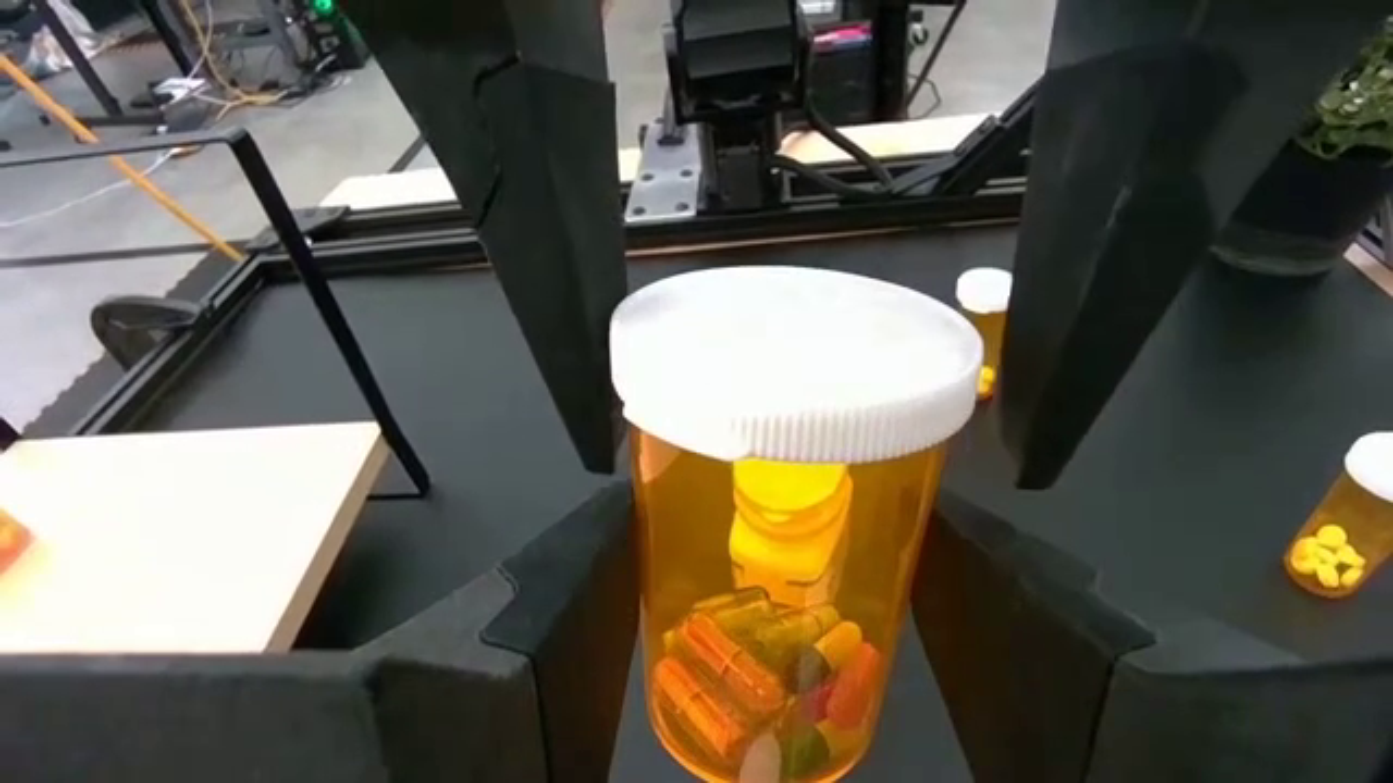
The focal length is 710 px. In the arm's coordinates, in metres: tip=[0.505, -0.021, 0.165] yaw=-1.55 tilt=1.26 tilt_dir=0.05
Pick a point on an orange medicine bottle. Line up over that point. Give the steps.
Orange medicine bottle: at (789, 542)
Spot straight below the gripper: (768, 521)
Error right in the picture ≈ 0.003 m
Error up in the picture ≈ -0.022 m
Picture right, in the arm's axes = (cos(yaw), sin(yaw)) = (cos(-1.55), sin(-1.55)) = (0.021, -1.000)
Picture up, in the arm's axes = (-sin(yaw), cos(yaw)) = (1.000, 0.021)
Move = error right · picture right + error up · picture up = 0.003 · (0.021, -1.000) + (-0.022) · (1.000, 0.021) = (-0.022, -0.003) m
Target = tip + move = (0.505, -0.021) + (-0.022, -0.003) = (0.483, -0.024) m
Distance to move = √((-0.022)² + (-0.003)²) = 0.022 m
Lined up to begin with (within 0.02 m)? 0.022 ≥ 0.02, so no
